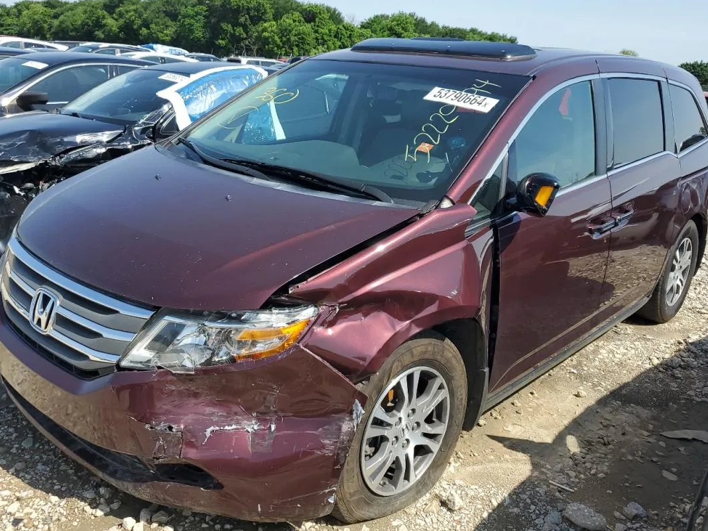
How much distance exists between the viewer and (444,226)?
2554 millimetres

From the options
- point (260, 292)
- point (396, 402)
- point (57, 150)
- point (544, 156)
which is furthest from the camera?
point (57, 150)

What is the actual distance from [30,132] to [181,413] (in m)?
3.83

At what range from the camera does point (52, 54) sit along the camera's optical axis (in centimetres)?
749

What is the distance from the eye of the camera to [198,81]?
19.9ft

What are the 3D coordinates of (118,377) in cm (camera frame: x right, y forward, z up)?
(-78, 214, -37)

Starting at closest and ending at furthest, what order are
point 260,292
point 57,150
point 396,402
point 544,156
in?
point 260,292 < point 396,402 < point 544,156 < point 57,150

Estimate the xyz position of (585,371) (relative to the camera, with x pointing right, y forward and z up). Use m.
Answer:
(1.49, 4.25, -0.68)

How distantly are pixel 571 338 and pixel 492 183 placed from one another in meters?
1.23

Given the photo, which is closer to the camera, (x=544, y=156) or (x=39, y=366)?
(x=39, y=366)

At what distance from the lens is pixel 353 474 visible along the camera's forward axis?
2.38 metres

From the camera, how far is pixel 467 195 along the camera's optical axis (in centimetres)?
269

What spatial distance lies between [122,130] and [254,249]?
11.9 feet

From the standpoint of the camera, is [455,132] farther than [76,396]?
Yes

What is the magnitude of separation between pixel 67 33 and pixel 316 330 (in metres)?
72.4

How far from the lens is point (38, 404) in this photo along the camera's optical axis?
7.88 feet

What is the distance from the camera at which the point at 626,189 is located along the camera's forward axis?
365cm

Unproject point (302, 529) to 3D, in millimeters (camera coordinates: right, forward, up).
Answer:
(-202, 2551, -1034)

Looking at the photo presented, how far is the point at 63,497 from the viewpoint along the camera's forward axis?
2.57 m

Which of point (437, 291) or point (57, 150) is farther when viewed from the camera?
point (57, 150)

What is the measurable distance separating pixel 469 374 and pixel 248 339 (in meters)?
1.15

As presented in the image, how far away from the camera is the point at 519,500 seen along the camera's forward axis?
2.91m

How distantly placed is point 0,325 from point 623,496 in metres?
2.83
